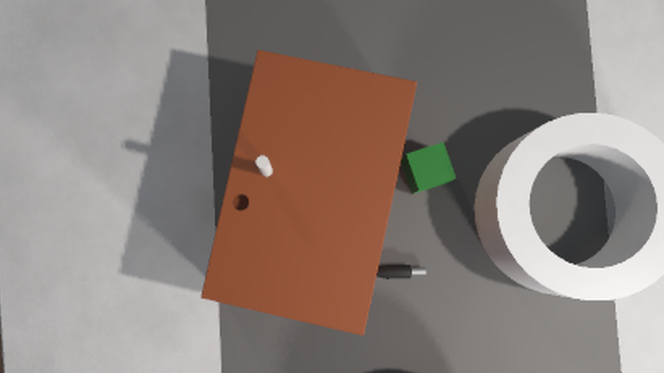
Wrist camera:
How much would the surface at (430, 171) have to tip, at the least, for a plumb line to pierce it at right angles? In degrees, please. 0
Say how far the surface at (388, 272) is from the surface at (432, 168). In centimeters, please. 7.5
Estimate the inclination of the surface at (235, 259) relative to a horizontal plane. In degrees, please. 0
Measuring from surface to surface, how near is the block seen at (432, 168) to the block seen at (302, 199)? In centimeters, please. 0.9
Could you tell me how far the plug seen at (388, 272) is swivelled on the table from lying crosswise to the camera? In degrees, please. 2
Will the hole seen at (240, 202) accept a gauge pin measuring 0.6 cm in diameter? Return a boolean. true
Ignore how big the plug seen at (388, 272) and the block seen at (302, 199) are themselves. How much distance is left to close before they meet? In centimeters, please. 0.7
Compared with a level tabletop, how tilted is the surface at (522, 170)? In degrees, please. 0
